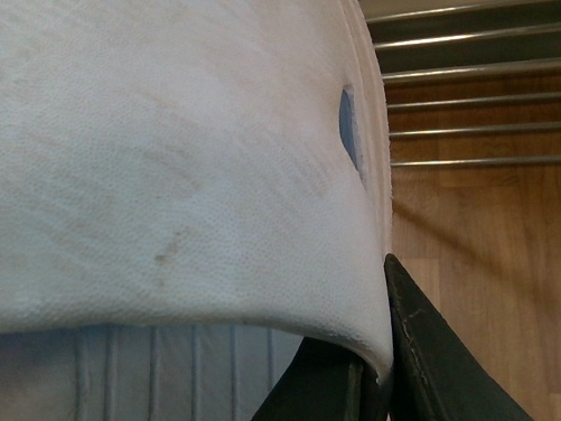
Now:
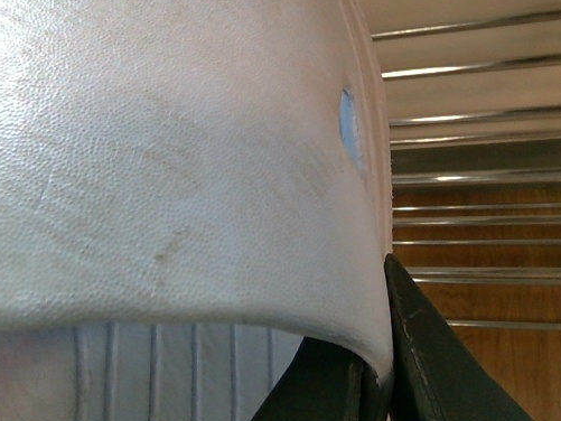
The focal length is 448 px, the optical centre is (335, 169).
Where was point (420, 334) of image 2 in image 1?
on the gripper
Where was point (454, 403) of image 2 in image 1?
on the gripper
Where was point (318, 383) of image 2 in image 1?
on the gripper
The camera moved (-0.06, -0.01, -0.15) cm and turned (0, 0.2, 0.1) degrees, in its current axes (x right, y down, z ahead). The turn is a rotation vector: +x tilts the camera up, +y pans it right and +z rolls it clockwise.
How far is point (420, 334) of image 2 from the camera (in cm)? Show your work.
Same point in image 1: it moves with the camera, so can't triangulate
Estimated depth ~ 7.0 cm
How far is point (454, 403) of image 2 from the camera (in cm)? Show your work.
Same point in image 1: it moves with the camera, so can't triangulate
Estimated depth ~ 6.0 cm
